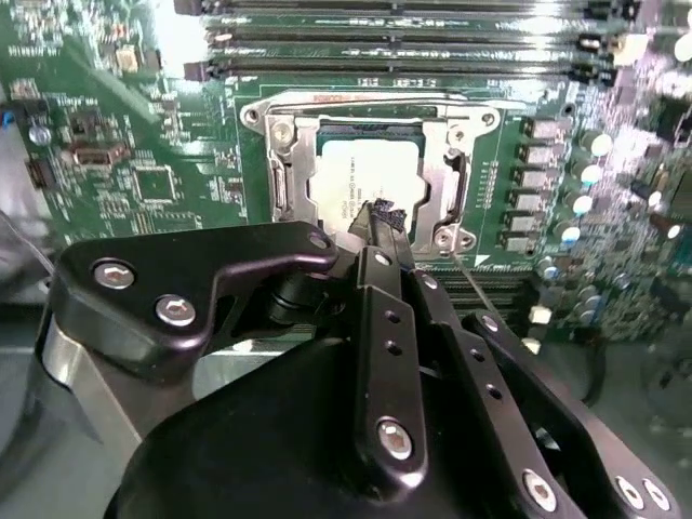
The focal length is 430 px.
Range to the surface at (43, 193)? 18.6 centimeters
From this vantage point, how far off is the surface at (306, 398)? 7.3 centimeters
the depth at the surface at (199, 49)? 14.5 centimeters
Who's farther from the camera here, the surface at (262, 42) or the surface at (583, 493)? the surface at (262, 42)
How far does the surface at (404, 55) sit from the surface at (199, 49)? 7.3 centimeters
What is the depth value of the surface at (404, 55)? 15.6 centimeters
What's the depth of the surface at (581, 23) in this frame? 15.0 centimeters
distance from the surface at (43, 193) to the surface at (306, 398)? 17.8 centimeters
